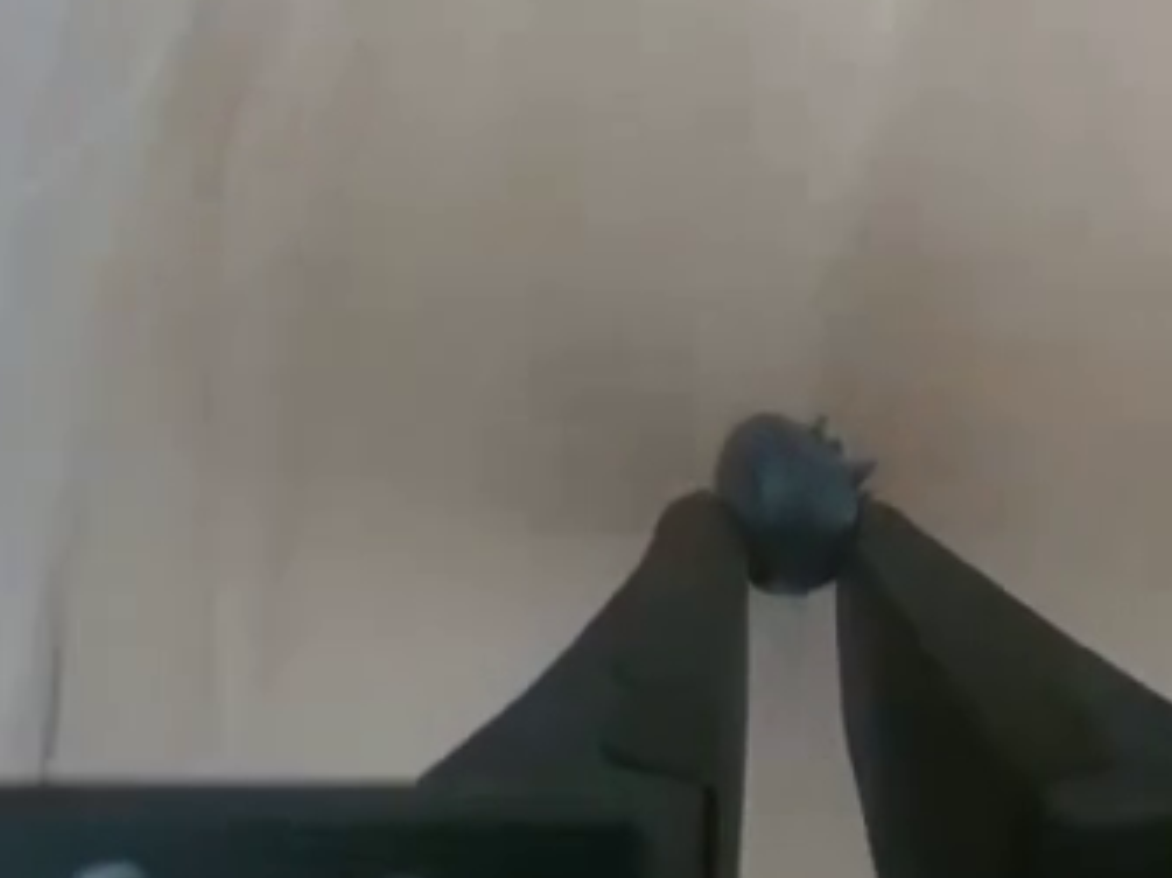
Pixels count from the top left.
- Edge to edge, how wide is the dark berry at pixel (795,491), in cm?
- 1.4 centimeters
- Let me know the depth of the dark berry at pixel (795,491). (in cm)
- 10.9 centimeters
